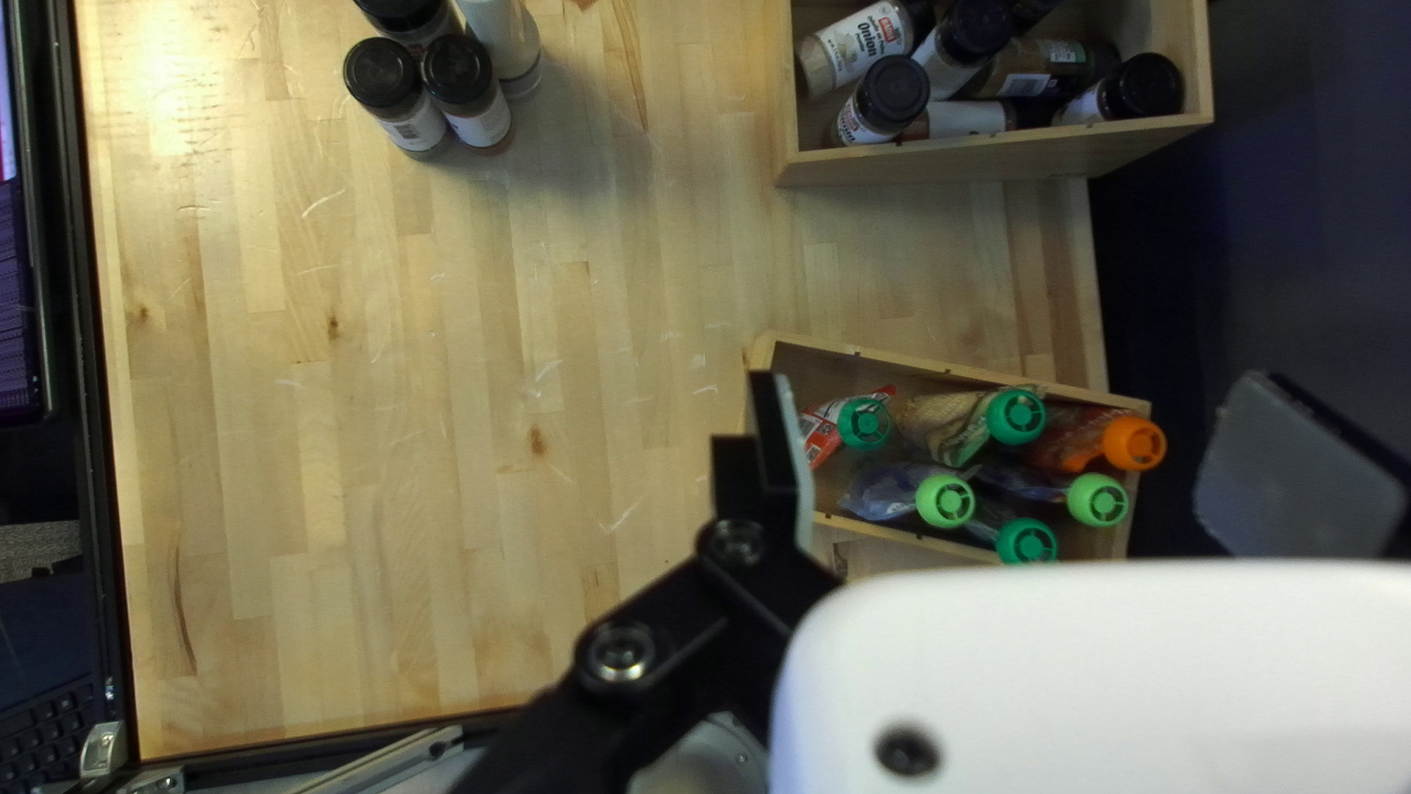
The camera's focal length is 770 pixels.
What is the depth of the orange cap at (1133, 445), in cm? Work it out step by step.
True size ≈ 3.2 cm
Edge pixels: (1133, 416), (1133, 471)
Apparent size = 471 − 416 = 55 px
Depth = focal length × true size ÷ apparent size = 770 × 3.2 ÷ 55 = 44.8 cm
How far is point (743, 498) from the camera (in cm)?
13.4
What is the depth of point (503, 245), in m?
0.590
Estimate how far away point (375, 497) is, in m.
0.579
